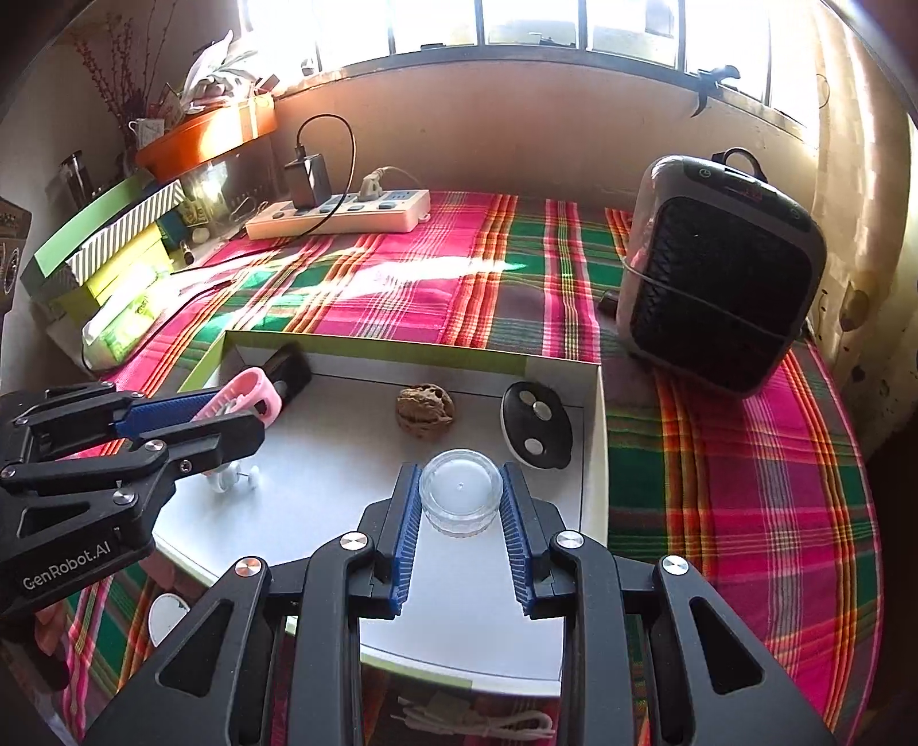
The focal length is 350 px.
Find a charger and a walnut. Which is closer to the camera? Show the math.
Charger: at (307, 182), depth ~ 35.0 cm
Walnut: at (426, 409), depth ~ 16.5 cm
Depths: 16.5 < 35.0
Answer: walnut
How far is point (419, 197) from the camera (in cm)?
36.1
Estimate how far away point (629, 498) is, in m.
0.15
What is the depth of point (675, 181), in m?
0.13
